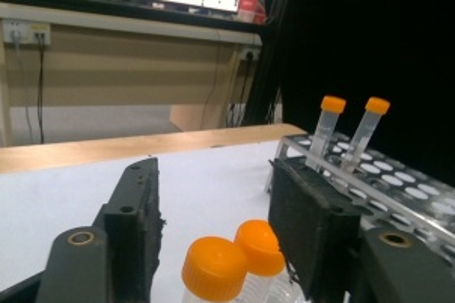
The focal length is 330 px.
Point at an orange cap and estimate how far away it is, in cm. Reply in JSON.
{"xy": [214, 267], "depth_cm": 10.4}
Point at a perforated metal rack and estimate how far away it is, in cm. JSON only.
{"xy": [403, 199], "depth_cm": 27.6}
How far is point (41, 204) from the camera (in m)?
0.31
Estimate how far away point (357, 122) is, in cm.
121.9
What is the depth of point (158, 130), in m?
2.32
